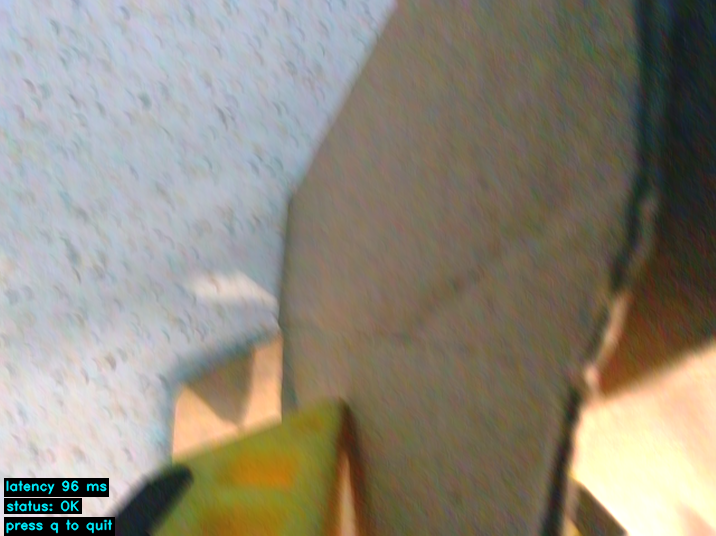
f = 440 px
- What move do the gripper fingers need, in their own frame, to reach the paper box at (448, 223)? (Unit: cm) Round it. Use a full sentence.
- The gripper-frame move from the fingertips to the paper box at (448, 223) is 1 cm to the right, 5 cm up and 1 cm back.
